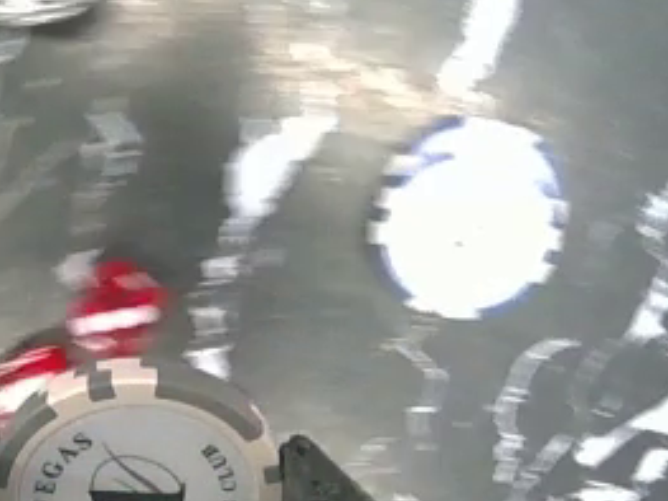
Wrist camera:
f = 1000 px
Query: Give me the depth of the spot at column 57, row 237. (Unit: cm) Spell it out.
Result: Twenty-four centimetres.
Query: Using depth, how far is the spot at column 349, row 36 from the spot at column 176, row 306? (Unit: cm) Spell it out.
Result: Eight centimetres.
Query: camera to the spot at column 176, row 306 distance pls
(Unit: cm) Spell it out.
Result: Twenty-four centimetres.
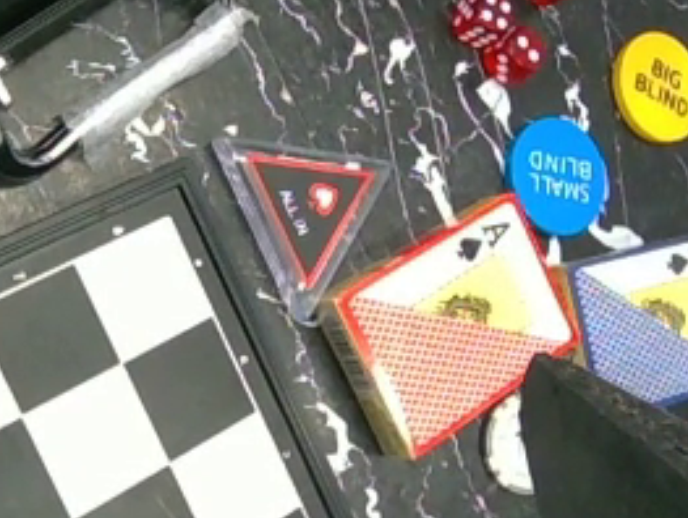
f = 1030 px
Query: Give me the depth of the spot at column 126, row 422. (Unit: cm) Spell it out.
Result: Thirty-two centimetres.
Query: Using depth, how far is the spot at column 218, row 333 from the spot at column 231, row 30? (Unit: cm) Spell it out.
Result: Eleven centimetres.
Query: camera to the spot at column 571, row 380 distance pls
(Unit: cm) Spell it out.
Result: Thirteen centimetres.
